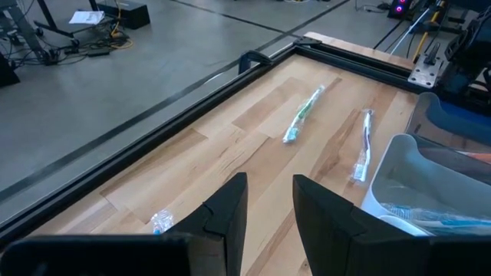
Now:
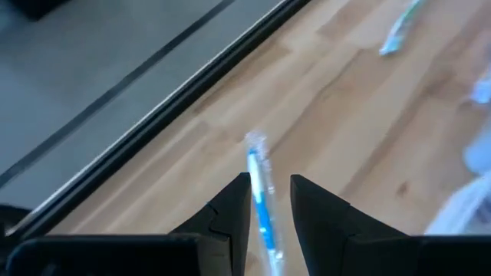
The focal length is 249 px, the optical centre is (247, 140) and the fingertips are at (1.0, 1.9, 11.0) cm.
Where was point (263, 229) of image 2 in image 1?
out of view
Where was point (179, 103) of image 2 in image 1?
[87, 182]
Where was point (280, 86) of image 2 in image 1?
[194, 168]
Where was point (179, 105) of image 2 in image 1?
[86, 184]
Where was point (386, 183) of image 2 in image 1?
[291, 259]
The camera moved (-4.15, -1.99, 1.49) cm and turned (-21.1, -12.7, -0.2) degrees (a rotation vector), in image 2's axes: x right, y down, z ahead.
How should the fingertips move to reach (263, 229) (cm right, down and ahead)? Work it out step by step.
Match in image 1: out of view, so can't triangulate
Depth by eye ≈ 26.9 cm
Right of the camera = (x − centre x) × depth ÷ focal length = (263 − 247) × 26.9 ÷ 249 = 1.7 cm
Down from the camera = (y − centre y) × depth ÷ focal length = (229 − 140) × 26.9 ÷ 249 = 9.6 cm
Offset = (right, down, depth) − fingertips = (1.7, 9.6, 26.9) − (1.0, 1.9, 11.0) = (0.7, 7.7, 15.9) cm
Would closing now pinch that exact spot? no
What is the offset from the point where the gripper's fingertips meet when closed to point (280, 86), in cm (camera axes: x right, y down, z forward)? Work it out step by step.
Match in image 1: (194, 168)
Lens distortion: small
Corrected for the turn = (194, 168) rotated by (21.1, 12.7, 0.2) degrees = (250, 75)
Shift in x = 250 − 280 = -30 px
Pixels from centre = 250 − 247 = 3 px
Depth = (focal length × move right − pixels from centre × move ahead) ÷ shift = (249 × (-4.15) − 3 × 1.49) ÷ (-30) = (-1033.35 − 4.47) ÷ (-30) = -1037.82 ÷ (-30) = 34.6 cm
Right of the camera = (x − centre x) × depth ÷ focal length = (280 − 247) × 34.6 ÷ 249 = 4.6 cm
Down from the camera = (y − centre y) × depth ÷ focal length = (86 − 140) × 34.6 ÷ 249 = -7.5 cm
Offset = (right, down, depth) − fingertips = (4.6, -7.5, 34.6) − (1.0, 1.9, 11.0) = (3.6, -9.4, 23.6) cm
Would closing now pinch that exact spot? no
